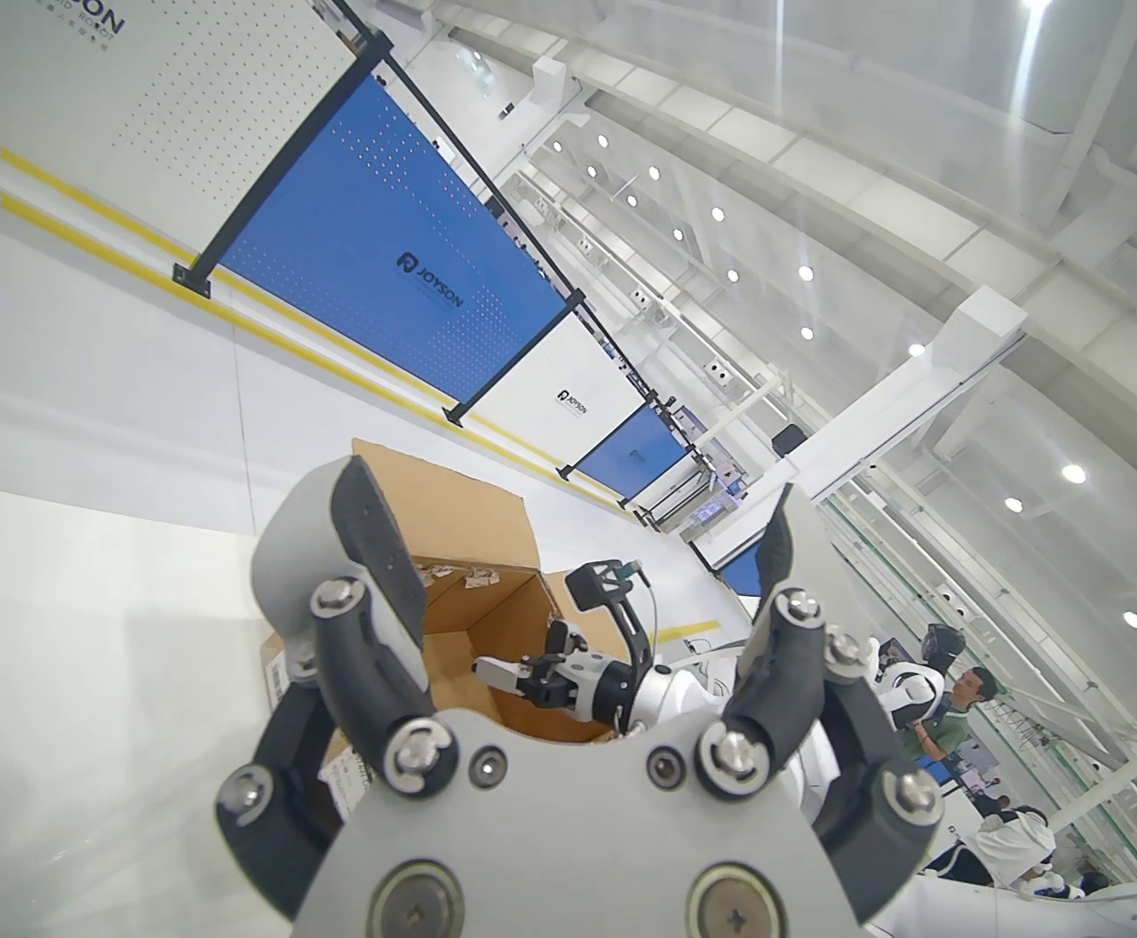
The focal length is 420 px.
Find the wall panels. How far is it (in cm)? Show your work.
Pixel: (392, 258)
Opposite edges: (292, 168), (521, 351)
Size in pixels = √((521 − 292)² + (351 − 168)²) = 293 px
Physical size ≈ 141.0 cm
Depth = focal length × physical size ÷ size in pixels = 420 × 141.0 ÷ 293 = 202.1 cm
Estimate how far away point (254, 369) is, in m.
1.583
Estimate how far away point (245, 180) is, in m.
1.469
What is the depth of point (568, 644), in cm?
44.0
